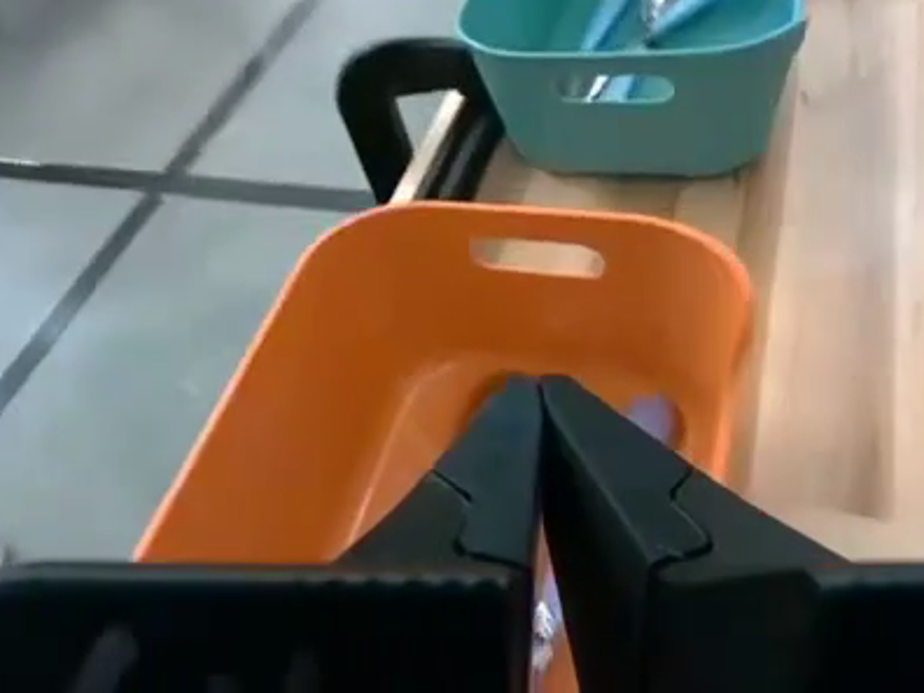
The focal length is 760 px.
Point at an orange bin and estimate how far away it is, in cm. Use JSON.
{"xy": [409, 318], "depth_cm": 28.9}
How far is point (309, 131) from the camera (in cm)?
194.1
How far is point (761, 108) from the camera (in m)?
0.301
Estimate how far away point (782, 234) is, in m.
0.308
